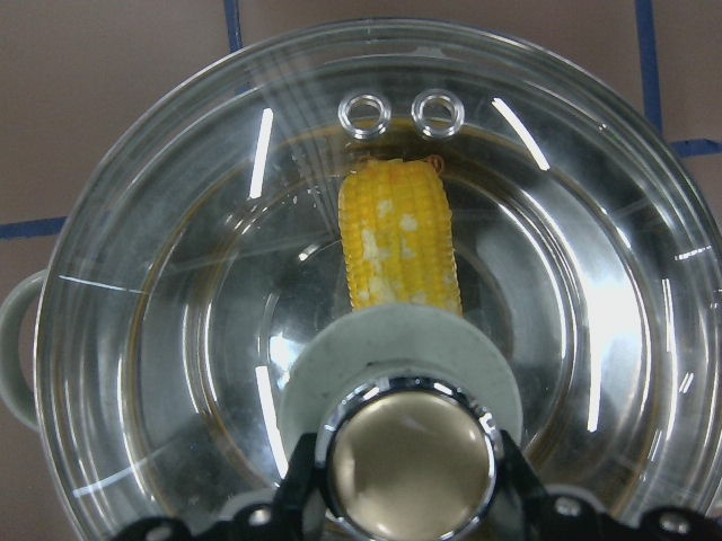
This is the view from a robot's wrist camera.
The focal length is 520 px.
Operator: Guess how far the surface at (666, 415) is from the lens. Use inches. Round it.
Robot: 8 inches.
Operator: Guess how far the surface at (555, 377) is from the lens. Use inches. Round it.
Robot: 10 inches.
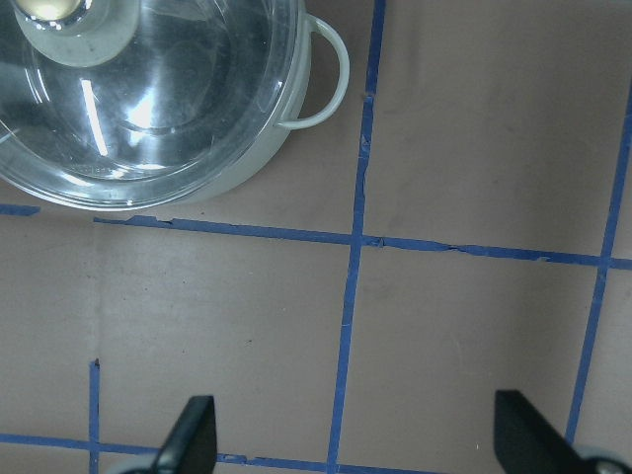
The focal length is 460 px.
Operator: Guess how far the surface at (111, 205) is from the lens. Use inches. Round it.
Robot: 12 inches.
Operator: Guess how far the surface at (123, 457) is from the lens. Use inches. Round it.
Robot: 19 inches.
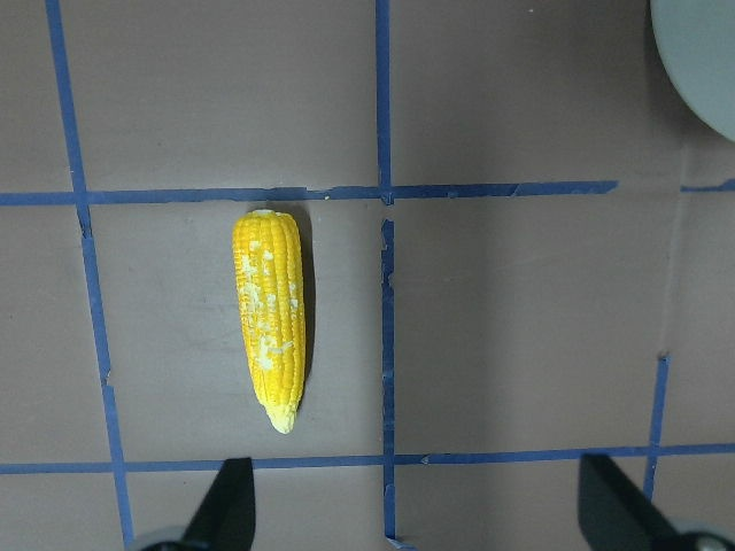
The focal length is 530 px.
Operator: Guess how far the surface at (118, 199) is from the lens. Use inches. Round it.
Robot: 16 inches.
Operator: Guess how far the surface at (485, 362) is from the lens. Use inches. Round it.
Robot: 18 inches.
